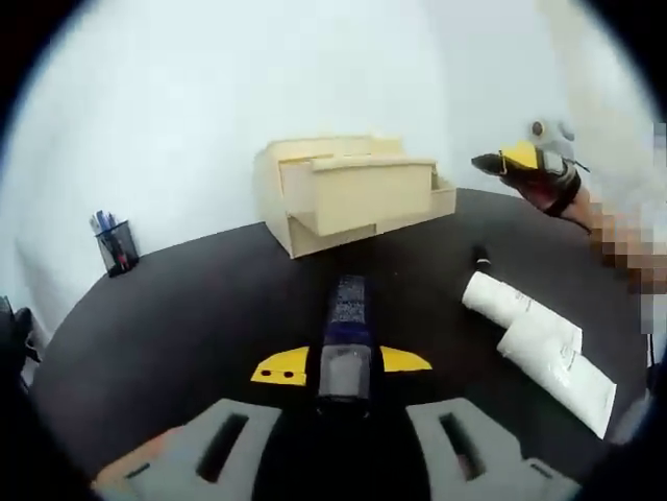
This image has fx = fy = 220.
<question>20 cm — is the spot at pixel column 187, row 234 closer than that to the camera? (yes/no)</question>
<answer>No</answer>
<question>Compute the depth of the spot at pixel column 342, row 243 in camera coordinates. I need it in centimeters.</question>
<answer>30.9 cm</answer>
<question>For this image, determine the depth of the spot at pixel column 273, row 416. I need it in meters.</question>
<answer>0.053 m</answer>
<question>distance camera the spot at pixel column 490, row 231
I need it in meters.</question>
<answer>0.292 m</answer>
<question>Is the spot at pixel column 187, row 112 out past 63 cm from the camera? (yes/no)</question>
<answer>No</answer>
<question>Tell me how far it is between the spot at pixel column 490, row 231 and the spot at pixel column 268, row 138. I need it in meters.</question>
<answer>0.498 m</answer>
